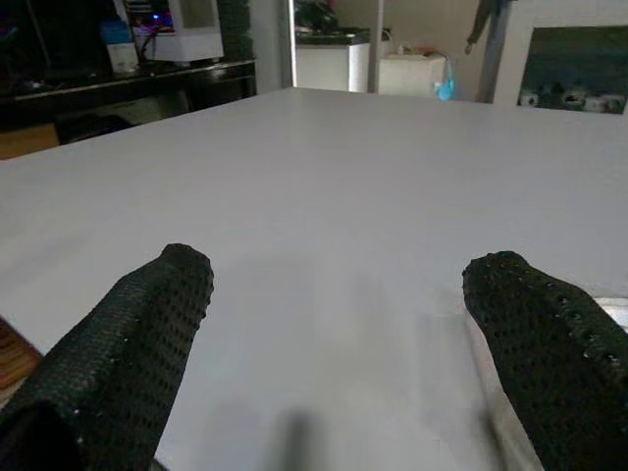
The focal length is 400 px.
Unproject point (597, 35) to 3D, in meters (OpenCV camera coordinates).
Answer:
(0.655, -0.447, 0.903)

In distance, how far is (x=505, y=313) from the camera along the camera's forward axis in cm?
8.5

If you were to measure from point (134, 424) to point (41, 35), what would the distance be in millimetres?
1280

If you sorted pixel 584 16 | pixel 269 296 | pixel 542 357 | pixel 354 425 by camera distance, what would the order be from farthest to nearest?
pixel 584 16
pixel 269 296
pixel 354 425
pixel 542 357

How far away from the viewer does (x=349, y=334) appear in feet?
0.68

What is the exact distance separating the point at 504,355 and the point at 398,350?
115 mm

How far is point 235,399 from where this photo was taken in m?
0.17

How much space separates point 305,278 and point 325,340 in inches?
2.15

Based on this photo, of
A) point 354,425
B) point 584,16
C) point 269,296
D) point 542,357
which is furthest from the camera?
point 584,16

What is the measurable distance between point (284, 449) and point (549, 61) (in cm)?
113.7

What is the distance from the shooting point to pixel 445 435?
157 millimetres

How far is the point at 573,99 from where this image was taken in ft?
3.24

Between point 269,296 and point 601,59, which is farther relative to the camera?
point 601,59

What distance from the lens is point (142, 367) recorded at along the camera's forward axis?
6.7 centimetres

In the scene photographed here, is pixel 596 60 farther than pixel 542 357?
Yes

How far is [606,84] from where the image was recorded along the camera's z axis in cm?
94.0

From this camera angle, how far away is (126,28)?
1.25 m

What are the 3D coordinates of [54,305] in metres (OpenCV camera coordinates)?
(-0.150, 0.044, 0.235)

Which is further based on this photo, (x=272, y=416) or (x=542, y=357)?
(x=272, y=416)

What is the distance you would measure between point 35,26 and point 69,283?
107.6 centimetres

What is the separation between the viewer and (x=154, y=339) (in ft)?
0.23

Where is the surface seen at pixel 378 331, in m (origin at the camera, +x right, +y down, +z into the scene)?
(0.036, 0.052, 0.208)

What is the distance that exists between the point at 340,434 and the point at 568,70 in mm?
1124
